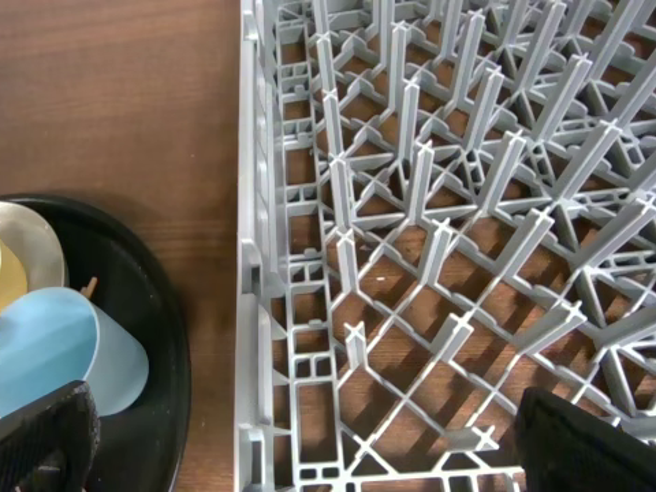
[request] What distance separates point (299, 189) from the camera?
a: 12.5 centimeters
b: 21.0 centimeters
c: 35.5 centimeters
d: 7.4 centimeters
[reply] c
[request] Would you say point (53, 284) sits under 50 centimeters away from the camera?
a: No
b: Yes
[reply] b
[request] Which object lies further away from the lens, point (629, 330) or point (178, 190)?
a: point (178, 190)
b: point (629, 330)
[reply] a
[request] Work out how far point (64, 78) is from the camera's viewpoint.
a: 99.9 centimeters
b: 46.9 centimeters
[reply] b
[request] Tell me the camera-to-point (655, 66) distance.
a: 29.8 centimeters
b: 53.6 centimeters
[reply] a
